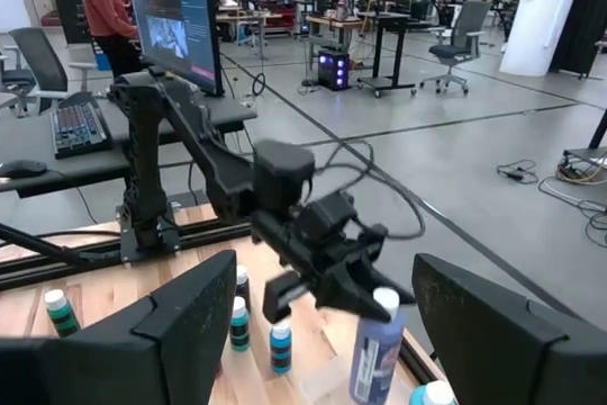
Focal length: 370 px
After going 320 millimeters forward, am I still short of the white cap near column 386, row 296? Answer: No
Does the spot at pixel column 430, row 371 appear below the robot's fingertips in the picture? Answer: Yes
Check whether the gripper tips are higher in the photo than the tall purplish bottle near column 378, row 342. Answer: Yes
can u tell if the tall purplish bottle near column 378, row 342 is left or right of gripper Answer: Right
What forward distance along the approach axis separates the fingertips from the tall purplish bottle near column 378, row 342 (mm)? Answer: 229 millimeters
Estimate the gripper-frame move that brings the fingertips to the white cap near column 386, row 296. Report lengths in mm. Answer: 89 millimeters to the right; 174 millimeters down; 236 millimeters forward
